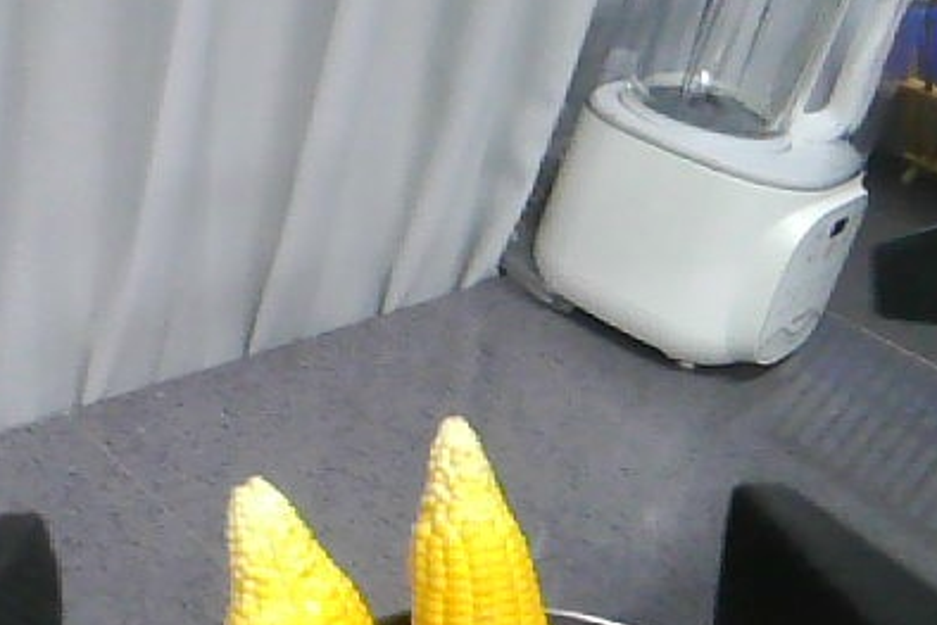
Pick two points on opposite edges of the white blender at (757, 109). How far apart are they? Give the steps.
Real size ≈ 20.6 cm
Endpoints: (610, 54), (857, 147)
Apparent size = √((857 − 610)² + (147 − 54)²) = 264 px
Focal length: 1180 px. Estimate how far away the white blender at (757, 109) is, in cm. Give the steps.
Depth = focal length × real size / apparent size = 1180 × 20.6 / 264 = 92.1 cm
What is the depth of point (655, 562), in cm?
69.0
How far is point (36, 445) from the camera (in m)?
0.66
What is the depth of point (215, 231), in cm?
73.7
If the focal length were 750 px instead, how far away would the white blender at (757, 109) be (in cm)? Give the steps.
Depth = focal length × real size / apparent size = 750 × 20.6 / 264 = 58.5 cm
